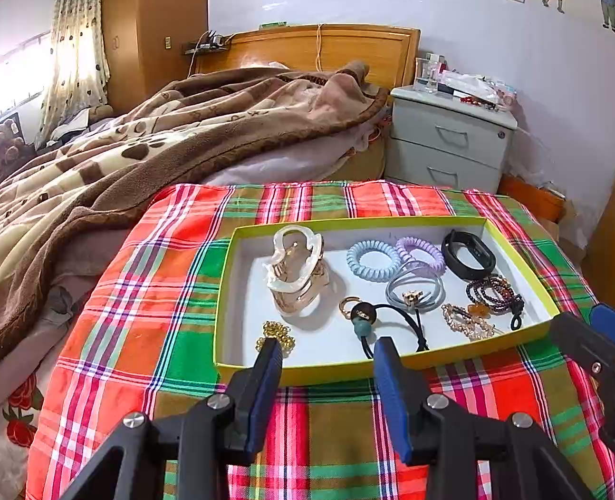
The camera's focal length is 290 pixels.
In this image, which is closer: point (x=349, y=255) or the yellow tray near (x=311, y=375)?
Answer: The yellow tray near (x=311, y=375) is in front.
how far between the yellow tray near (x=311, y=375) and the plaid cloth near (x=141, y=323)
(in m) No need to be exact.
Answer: 0.16 meters
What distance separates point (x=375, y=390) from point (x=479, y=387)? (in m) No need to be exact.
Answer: It comes to 0.08 meters.
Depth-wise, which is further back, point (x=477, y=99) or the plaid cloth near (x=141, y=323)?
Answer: I think point (x=477, y=99).
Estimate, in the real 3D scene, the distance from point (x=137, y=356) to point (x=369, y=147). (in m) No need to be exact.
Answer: Best guess: 0.86 meters.
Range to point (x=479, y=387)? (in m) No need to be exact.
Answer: Around 0.17 meters.
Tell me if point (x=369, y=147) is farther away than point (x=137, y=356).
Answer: Yes
